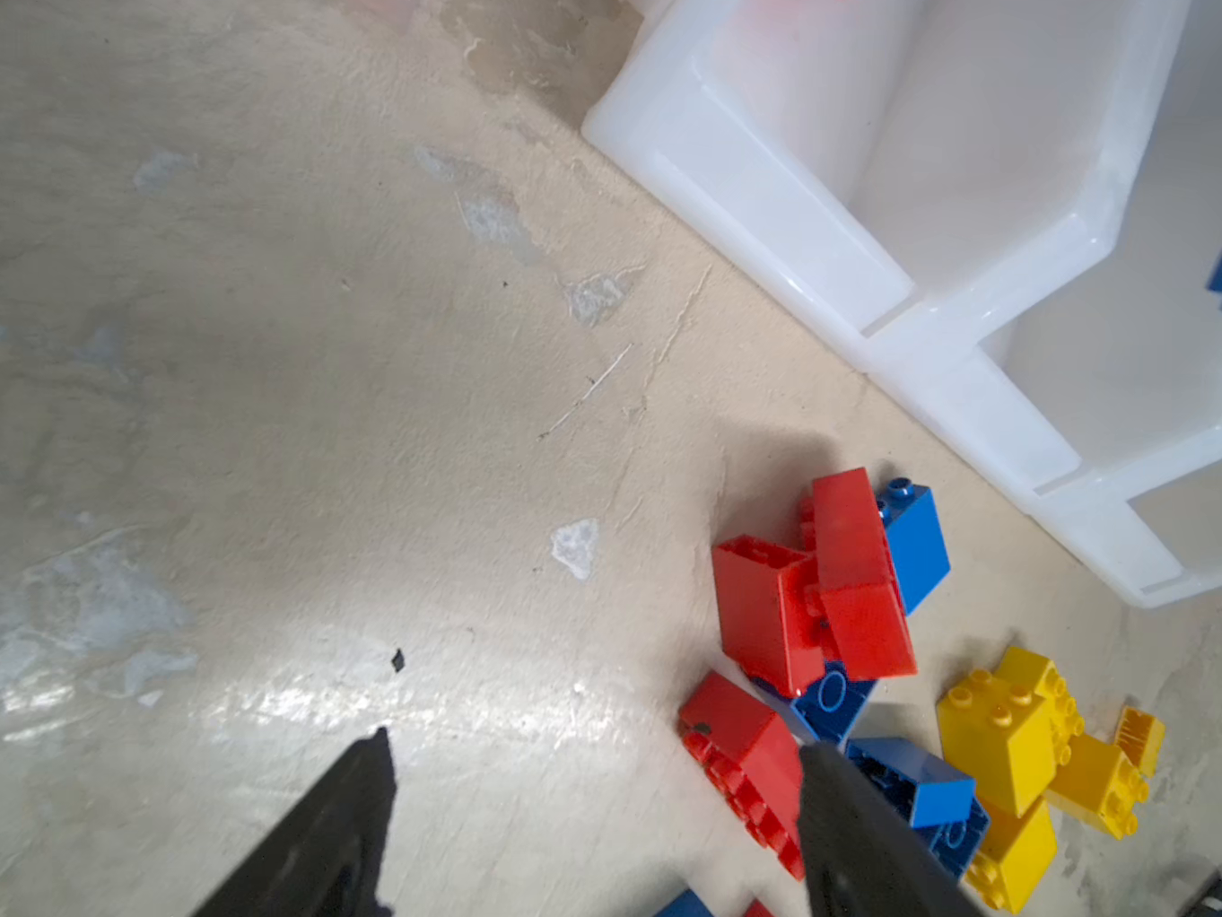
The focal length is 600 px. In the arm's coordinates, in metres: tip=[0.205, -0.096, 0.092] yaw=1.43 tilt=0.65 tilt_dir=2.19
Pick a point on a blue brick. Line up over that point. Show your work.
Blue brick: at (904, 500)
Spot straight below the gripper: (442, 624)
Offset right in the picture ≈ 0.179 m
Offset up in the picture ≈ 0.021 m
Picture right, in the arm's axes = (cos(yaw), sin(yaw)) = (cos(1.43), sin(1.43)) = (0.140, 0.990)
Picture up, in the arm's axes = (-sin(yaw), cos(yaw)) = (-0.990, 0.140)
Move = offset right × picture right + offset up × picture up = 0.179 × (0.140, 0.990) + 0.021 × (-0.990, 0.140) = (0.004, 0.180) m
Goal = tip + move = (0.205, -0.096) + (0.004, 0.180) = (0.209, 0.084) m
Length of the move = √(0.004² + 0.180²) = 0.180 m
Lined up before moving (within 0.02 m)? 0.180 ≥ 0.02, so no
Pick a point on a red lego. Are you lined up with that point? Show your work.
Red lego: at (737, 735)
Spot straight below the gripper: (442, 624)
Offset right in the picture ≈ 0.084 m
Offset up in the picture ≈ -0.040 m
Picture right, in the arm's axes = (cos(yaw), sin(yaw)) = (cos(1.43), sin(1.43)) = (0.140, 0.990)
Picture up, in the arm's axes = (-sin(yaw), cos(yaw)) = (-0.990, 0.140)
Move = offset right × picture right + offset up × picture up = 0.084 × (0.140, 0.990) + (-0.040) × (-0.990, 0.140) = (0.051, 0.078) m
Goal = tip + move = (0.205, -0.096) + (0.051, 0.078) = (0.256, -0.018) m
Length of the move = √(0.051² + 0.078²) = 0.093 m
Lined up (within 0.02 m)? 0.093 ≥ 0.02, so no
